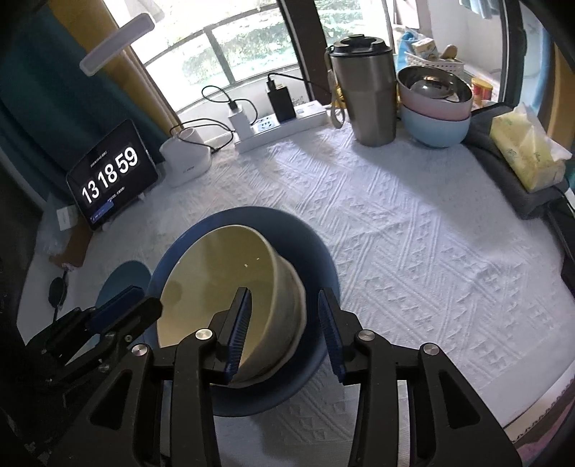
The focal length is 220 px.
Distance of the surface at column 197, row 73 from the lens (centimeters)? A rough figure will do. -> 142 cm
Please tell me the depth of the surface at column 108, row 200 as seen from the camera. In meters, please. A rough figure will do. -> 0.40 m
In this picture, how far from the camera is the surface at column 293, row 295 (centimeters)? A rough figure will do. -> 14 cm
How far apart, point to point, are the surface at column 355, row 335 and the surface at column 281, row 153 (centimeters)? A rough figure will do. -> 34 cm
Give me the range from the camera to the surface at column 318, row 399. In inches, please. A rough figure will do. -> 6 in
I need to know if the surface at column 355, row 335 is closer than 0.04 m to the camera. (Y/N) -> N
